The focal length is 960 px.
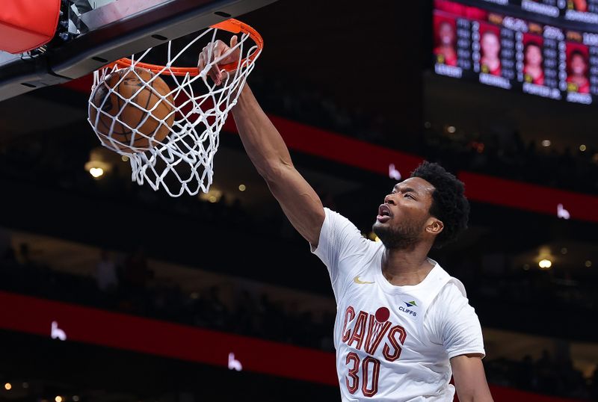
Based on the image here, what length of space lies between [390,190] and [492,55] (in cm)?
317

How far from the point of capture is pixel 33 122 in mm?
16781

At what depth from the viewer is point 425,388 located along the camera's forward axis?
342 centimetres

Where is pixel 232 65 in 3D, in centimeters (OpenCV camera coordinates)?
(-26, -53, 377)

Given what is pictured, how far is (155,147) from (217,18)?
1006 millimetres

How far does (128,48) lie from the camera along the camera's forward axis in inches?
125

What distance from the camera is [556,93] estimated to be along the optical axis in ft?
52.4

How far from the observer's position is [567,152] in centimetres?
1956

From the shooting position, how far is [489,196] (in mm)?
17750

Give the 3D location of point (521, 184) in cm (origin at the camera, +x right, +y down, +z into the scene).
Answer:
(417, -32, 1802)

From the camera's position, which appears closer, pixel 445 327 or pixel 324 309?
pixel 445 327

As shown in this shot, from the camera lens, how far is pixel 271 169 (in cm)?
367

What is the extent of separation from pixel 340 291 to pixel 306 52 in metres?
15.4

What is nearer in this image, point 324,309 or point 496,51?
point 496,51

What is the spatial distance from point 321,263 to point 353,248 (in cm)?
1220

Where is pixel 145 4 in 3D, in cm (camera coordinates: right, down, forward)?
(-50, -63, 310)

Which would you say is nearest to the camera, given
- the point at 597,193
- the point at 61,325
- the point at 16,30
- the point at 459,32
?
the point at 16,30

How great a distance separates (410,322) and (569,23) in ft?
46.0

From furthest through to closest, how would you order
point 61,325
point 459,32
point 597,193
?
point 597,193 > point 459,32 > point 61,325

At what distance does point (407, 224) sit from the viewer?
363 cm

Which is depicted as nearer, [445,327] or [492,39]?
[445,327]

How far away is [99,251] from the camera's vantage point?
17938mm

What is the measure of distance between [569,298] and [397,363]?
1533 centimetres
